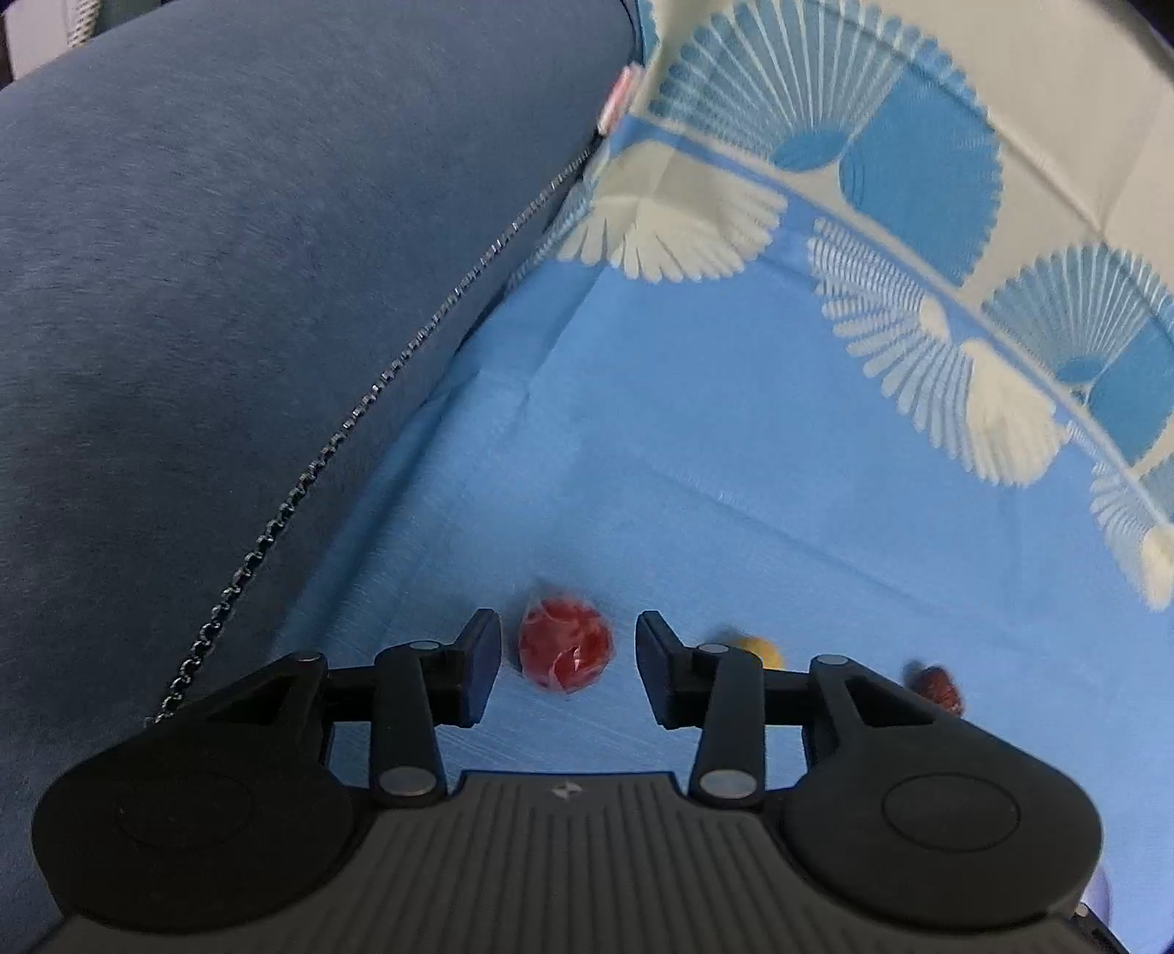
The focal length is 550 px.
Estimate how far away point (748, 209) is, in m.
0.331
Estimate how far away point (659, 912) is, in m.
0.040
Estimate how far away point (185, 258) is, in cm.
9.2
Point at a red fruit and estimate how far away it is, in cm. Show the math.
Location: (565, 654)
Edges: (521, 626), (608, 664)
Span in the image = sqrt((608 - 521)^2 + (664 - 626)^2) = 95 px
Physical span ≈ 3.2 cm
Distance = focal length * physical span / span in the image = 550 * 3.2 / 95 = 18.5 cm
